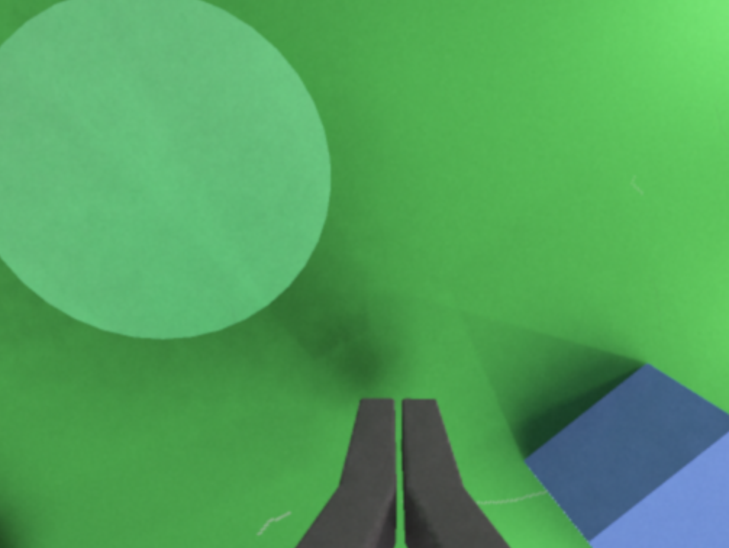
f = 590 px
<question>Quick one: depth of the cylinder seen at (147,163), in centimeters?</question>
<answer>approx. 6.8 cm</answer>
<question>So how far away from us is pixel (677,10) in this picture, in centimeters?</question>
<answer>approx. 10.2 cm</answer>
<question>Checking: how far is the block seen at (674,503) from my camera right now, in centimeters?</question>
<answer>approx. 10.0 cm</answer>
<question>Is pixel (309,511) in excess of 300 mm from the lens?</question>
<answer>no</answer>
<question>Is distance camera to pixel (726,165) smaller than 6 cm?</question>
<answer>no</answer>
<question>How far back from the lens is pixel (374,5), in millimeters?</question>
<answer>approx. 92 mm</answer>
